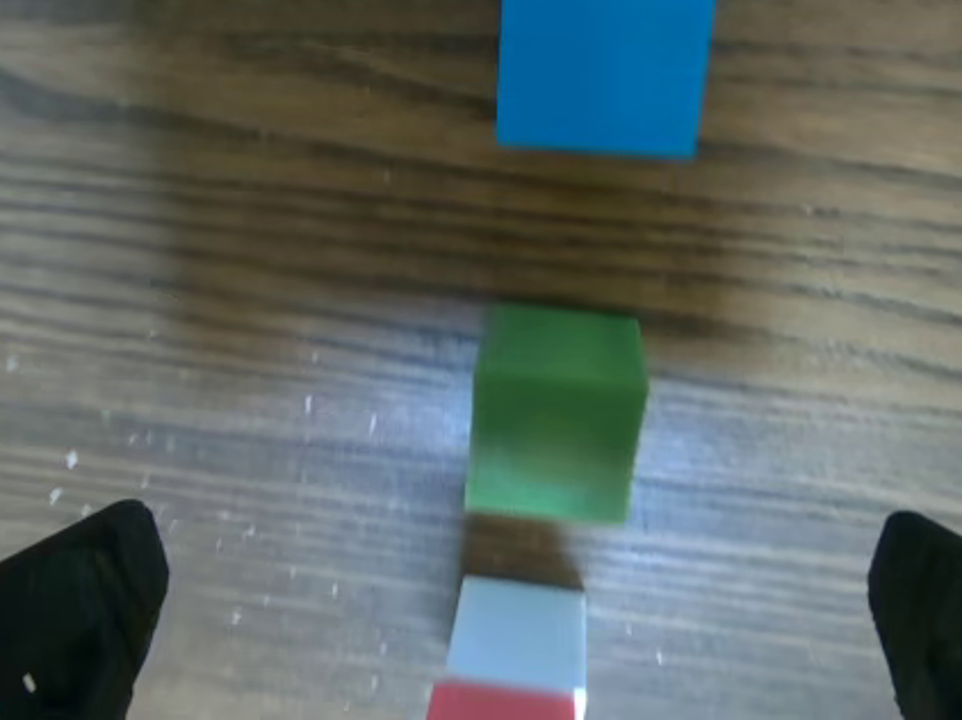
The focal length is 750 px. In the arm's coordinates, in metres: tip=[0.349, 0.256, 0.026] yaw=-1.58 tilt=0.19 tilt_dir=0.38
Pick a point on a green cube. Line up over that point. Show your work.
Green cube: at (559, 413)
Where the gripper would land: (522, 484)
Offset right in the picture ≈ 0.005 m
Offset up in the picture ≈ 0.012 m
Picture right, in the arm's axes = (cos(yaw), sin(yaw)) = (cos(-1.58), sin(-1.58)) = (-0.009, -1.000)
Picture up, in the arm's axes = (-sin(yaw), cos(yaw)) = (1.000, -0.009)
Move = offset right * picture right + offset up * picture up = 0.005 * (-0.009, -1.000) + 0.012 * (1.000, -0.009) = (0.012, -0.005) m
Target = tip + move = (0.349, 0.256) + (0.012, -0.005) = (0.361, 0.251) m
Length of the move = sqrt(0.012^2 + (-0.005)^2) = 0.013 m
Lined up already (within 0.02 m)? 0.013 < 0.02, so yes
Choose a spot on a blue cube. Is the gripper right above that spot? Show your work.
Blue cube: at (607, 37)
Where the gripper would land: (522, 484)
Offset right in the picture ≈ 0.009 m
Offset up in the picture ≈ 0.064 m
Picture right, in the arm's axes = (cos(yaw), sin(yaw)) = (cos(-1.58), sin(-1.58)) = (-0.009, -1.000)
Picture up, in the arm's axes = (-sin(yaw), cos(yaw)) = (1.000, -0.009)
Move = offset right * picture right + offset up * picture up = 0.009 * (-0.009, -1.000) + 0.064 * (1.000, -0.009) = (0.064, -0.010) m
Target = tip + move = (0.349, 0.256) + (0.064, -0.010) = (0.413, 0.246) m
Length of the move = sqrt(0.064^2 + (-0.010)^2) = 0.065 m
Lined up (within 0.02 m)? 0.065 >= 0.02, so no
